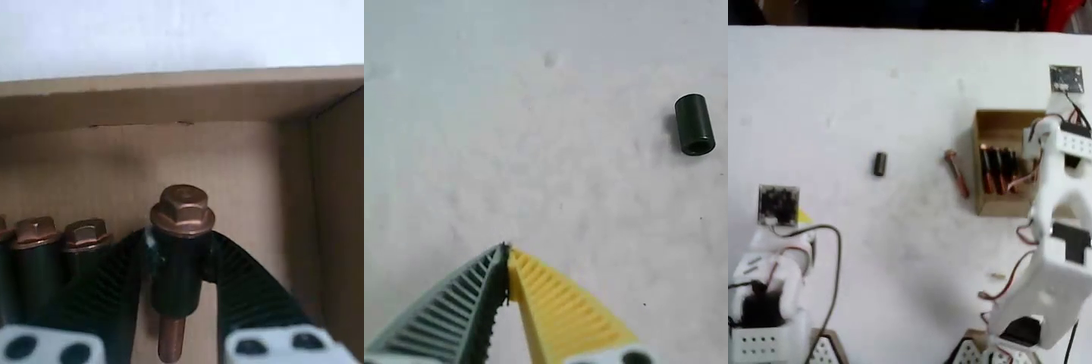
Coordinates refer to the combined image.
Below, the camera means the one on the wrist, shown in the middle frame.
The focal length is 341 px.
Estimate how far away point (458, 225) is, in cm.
20.2
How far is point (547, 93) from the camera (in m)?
0.247
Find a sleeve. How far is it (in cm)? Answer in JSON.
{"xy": [695, 125], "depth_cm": 19.8}
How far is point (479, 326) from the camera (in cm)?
8.8
